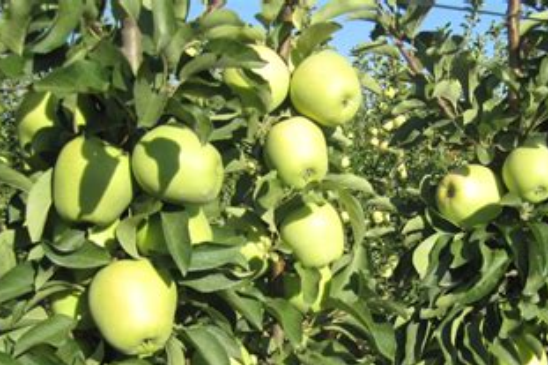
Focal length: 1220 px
Query: Give your best guess for how wide the apple @ x=133, y=305 is. (Unit: m) Digits only.
Result: 0.071
Query: In this picture, how far from the camera is the apple @ x=133, y=305 (m)? Digits only.
Result: 0.977
